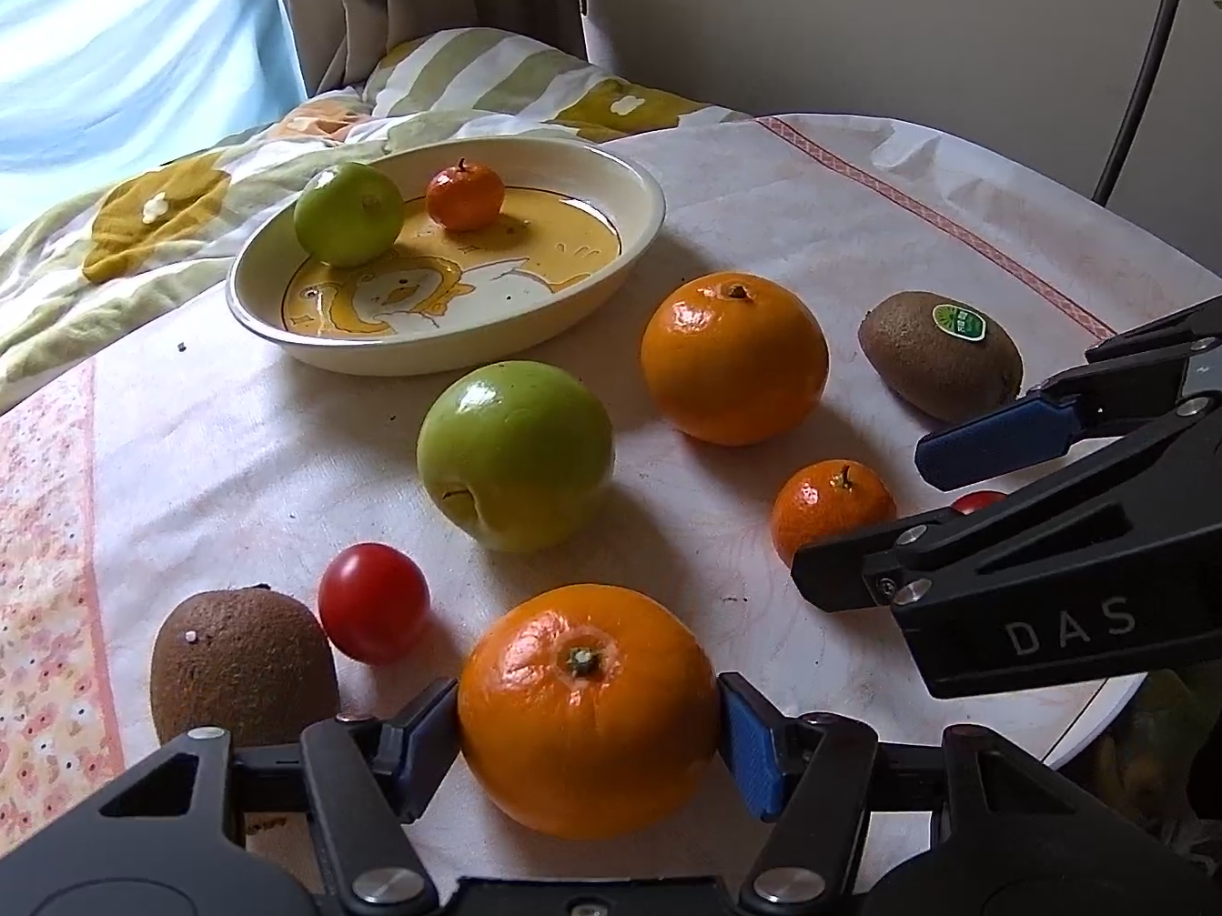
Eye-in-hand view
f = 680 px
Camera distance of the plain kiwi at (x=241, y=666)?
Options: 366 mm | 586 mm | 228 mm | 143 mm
143 mm
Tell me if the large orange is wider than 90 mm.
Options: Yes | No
No
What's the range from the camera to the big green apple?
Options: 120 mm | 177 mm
177 mm
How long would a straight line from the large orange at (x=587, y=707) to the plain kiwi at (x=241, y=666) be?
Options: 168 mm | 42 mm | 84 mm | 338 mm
84 mm
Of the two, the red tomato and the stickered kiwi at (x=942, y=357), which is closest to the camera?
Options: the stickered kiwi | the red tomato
the red tomato
